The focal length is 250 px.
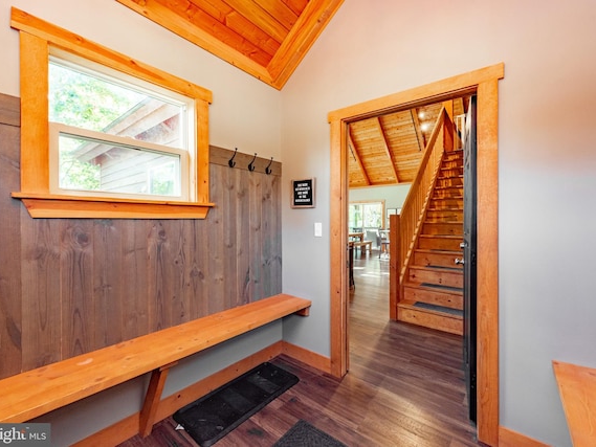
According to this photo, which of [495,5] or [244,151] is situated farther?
[244,151]

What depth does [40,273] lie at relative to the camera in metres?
1.35

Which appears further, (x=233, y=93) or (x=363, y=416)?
(x=233, y=93)

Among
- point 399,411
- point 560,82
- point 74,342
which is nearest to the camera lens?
point 560,82

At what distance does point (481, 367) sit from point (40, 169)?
2.62 metres

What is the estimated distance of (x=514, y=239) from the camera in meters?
1.34

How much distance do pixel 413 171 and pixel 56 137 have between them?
384 inches

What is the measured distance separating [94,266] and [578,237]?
2574 mm

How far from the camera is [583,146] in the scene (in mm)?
1169

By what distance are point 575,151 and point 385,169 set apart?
8817 millimetres

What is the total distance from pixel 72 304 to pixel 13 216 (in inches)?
20.1

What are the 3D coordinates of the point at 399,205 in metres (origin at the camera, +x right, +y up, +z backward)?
(4.11, 0.71, -9.92)

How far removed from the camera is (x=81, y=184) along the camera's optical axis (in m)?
1.52

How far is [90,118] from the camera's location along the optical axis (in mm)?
1558

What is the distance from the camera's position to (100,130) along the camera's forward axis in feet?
5.19

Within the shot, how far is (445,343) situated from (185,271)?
2.67 meters

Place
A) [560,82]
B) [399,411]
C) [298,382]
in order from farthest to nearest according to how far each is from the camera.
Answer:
[298,382] > [399,411] > [560,82]

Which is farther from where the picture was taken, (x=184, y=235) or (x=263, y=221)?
(x=263, y=221)

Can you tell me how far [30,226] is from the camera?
1330 mm

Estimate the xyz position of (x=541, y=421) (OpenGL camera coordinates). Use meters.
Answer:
(1.32, -1.07, -1.29)

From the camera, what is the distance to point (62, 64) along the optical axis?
149 centimetres

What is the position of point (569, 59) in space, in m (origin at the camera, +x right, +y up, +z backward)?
(1.37, 0.83, -1.19)

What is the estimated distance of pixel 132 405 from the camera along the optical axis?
162 cm
